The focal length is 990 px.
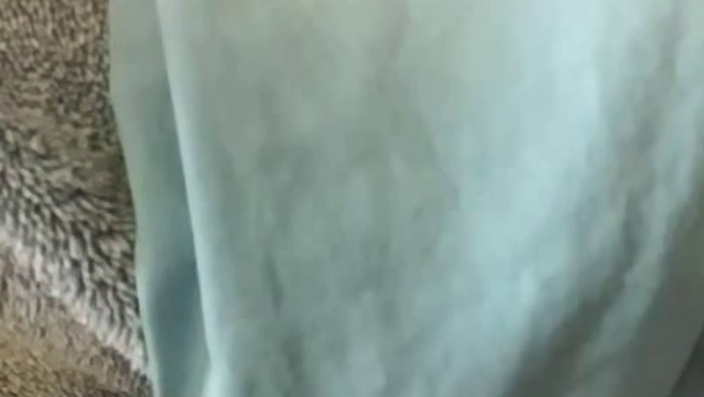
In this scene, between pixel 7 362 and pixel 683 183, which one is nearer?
pixel 683 183

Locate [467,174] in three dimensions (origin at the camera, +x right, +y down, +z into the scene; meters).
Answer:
(0.021, -0.004, 0.181)

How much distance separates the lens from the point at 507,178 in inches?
7.12

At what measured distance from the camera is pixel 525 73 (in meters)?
0.181

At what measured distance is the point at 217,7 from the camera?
0.174 metres

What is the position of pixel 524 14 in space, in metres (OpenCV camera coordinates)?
(0.030, -0.032, 0.182)

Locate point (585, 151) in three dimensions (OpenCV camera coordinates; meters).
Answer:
(0.042, -0.008, 0.181)

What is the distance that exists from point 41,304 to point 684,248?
0.126 meters

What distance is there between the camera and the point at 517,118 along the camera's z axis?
0.594 feet

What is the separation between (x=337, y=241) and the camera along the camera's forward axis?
17.8cm

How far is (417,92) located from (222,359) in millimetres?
59

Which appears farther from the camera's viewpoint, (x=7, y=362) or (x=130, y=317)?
(x=7, y=362)

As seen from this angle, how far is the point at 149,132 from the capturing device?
17.8cm

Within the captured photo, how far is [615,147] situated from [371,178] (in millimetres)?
44

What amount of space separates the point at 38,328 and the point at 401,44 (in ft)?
0.312

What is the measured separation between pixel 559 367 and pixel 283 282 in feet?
0.180

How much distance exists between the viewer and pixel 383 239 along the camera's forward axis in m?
0.179

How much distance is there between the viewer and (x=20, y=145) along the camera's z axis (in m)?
0.170

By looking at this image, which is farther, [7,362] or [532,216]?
[7,362]

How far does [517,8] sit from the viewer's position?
0.182 meters

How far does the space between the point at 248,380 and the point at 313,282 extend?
22 millimetres
